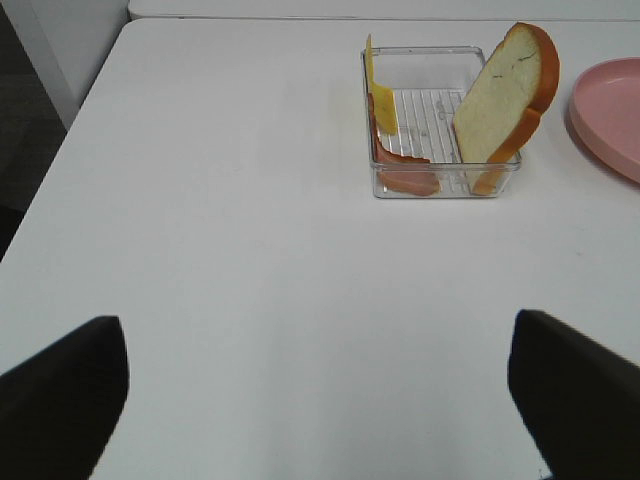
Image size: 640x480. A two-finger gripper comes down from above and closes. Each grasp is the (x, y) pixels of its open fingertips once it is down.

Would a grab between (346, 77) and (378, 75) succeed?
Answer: No

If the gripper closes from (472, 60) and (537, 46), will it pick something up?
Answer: Yes

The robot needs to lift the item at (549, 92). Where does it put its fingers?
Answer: [[352, 145], [386, 144]]

